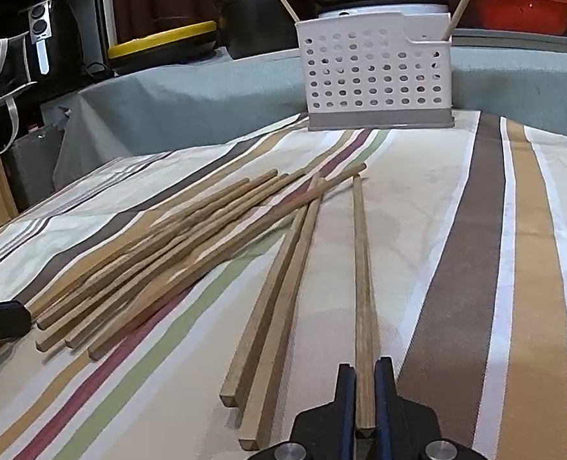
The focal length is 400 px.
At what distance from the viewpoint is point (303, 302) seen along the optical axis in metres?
0.180

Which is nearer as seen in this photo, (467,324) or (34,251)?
(467,324)

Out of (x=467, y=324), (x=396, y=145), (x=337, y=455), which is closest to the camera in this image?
(x=337, y=455)

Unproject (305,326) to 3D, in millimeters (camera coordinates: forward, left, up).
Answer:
(164, -9, -41)

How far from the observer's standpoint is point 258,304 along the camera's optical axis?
17.4 cm

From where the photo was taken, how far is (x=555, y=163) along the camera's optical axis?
0.959 ft

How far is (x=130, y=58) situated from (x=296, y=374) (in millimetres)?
959

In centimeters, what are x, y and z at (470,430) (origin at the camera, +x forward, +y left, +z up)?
(10.1, -5.6, -6.2)

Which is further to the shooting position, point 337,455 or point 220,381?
point 220,381

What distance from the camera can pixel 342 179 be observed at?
31.8cm

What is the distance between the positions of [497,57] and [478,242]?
0.447 metres

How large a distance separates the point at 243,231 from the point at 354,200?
0.271 ft

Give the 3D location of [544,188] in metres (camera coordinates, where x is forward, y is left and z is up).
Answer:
(0.247, -0.191, 0.037)

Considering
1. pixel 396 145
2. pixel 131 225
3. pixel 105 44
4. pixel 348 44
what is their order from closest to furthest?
pixel 131 225, pixel 396 145, pixel 348 44, pixel 105 44

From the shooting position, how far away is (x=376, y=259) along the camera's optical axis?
7.95 inches

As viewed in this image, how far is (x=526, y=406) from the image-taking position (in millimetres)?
101

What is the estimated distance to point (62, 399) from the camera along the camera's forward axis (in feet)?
0.498

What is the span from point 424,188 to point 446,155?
9.2cm

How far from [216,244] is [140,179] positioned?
0.858ft

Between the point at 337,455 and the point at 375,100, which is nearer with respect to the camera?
the point at 337,455

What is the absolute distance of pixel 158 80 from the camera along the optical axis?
31.50 inches

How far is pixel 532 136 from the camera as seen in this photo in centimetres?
38.6

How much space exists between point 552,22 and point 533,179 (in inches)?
19.05
